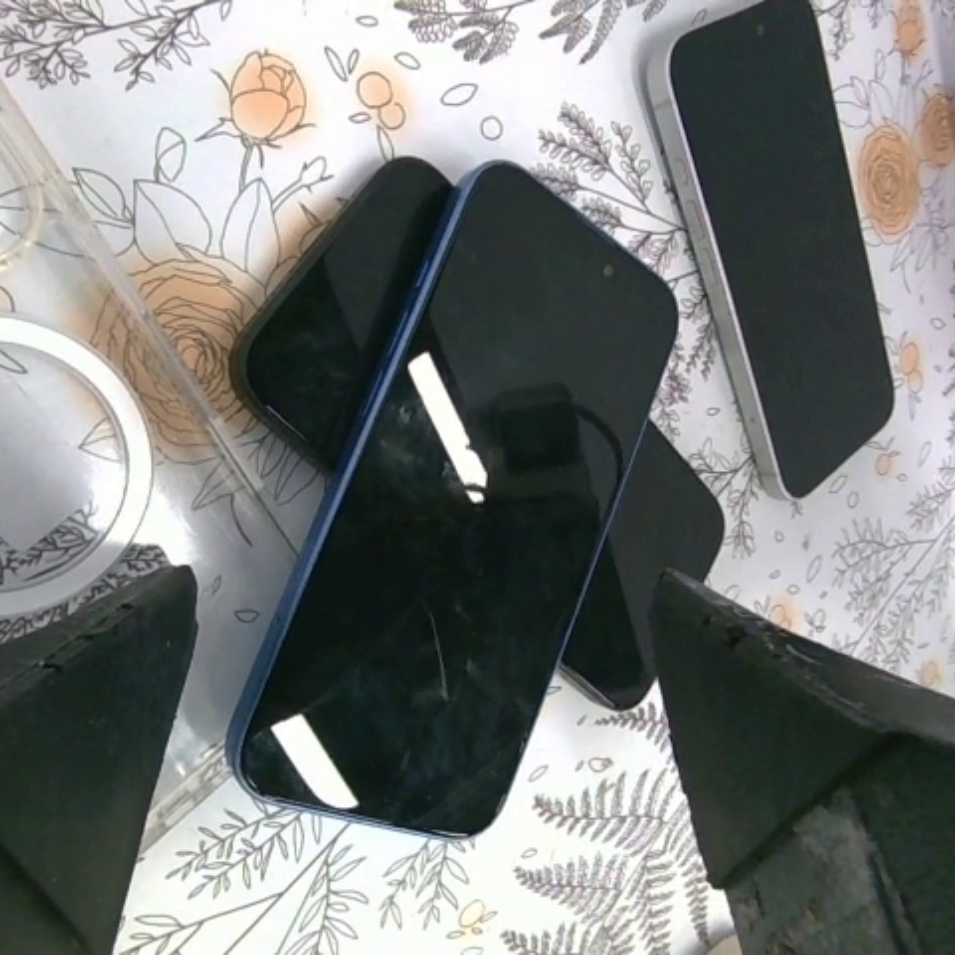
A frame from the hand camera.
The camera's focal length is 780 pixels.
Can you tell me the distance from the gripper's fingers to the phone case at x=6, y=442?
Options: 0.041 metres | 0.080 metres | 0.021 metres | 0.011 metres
0.080 metres
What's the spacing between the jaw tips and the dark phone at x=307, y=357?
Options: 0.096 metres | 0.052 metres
0.052 metres
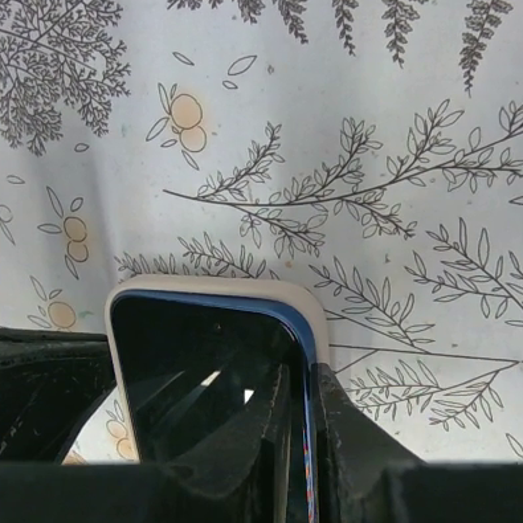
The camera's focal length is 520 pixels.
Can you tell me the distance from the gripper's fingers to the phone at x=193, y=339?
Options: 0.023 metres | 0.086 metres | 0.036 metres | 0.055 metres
0.036 metres
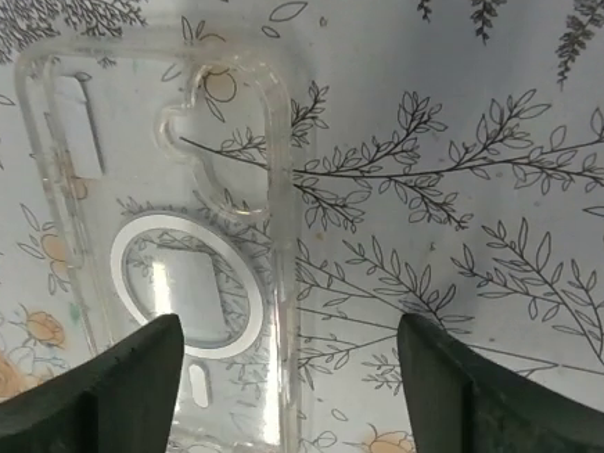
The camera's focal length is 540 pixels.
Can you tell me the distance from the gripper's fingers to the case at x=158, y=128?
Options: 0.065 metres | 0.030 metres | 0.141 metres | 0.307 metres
0.065 metres
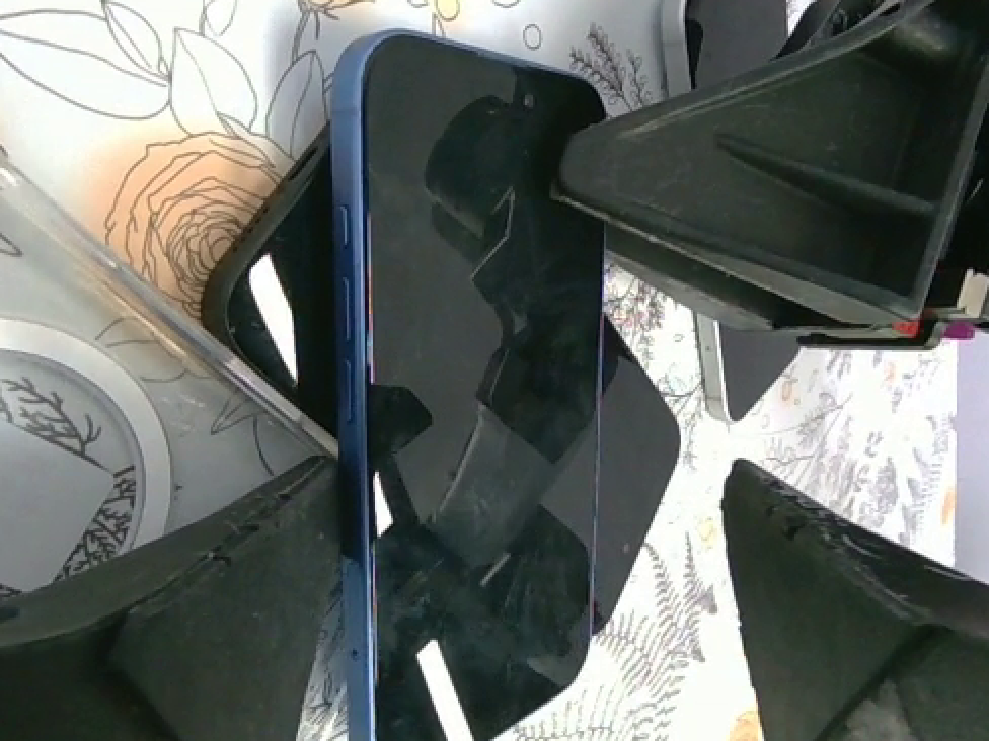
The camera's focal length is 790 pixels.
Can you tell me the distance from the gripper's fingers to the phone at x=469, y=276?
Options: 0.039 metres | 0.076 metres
0.039 metres
